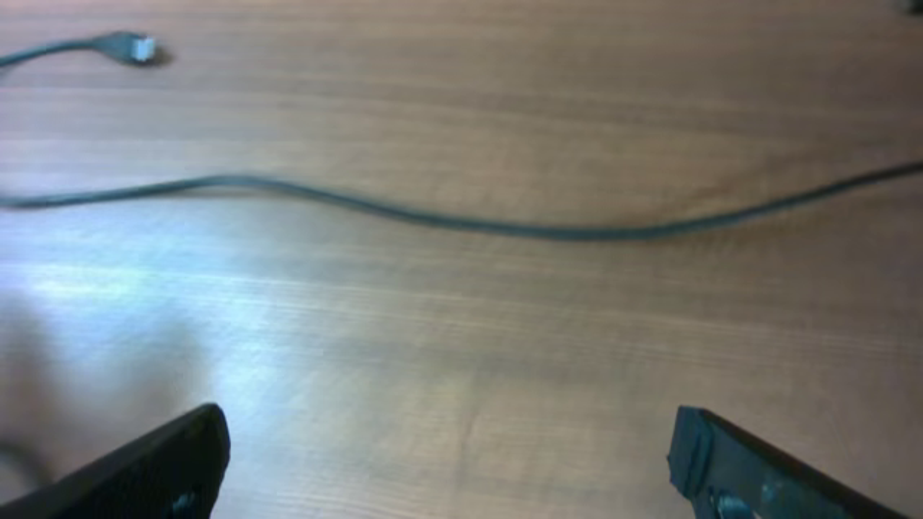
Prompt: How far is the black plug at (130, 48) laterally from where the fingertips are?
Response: 0.238 metres left

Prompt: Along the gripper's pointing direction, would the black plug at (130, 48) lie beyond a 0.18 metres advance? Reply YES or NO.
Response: YES

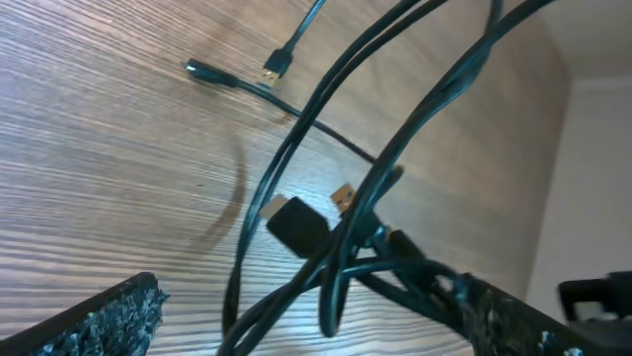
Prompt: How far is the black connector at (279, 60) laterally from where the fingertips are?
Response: 0.032 metres left

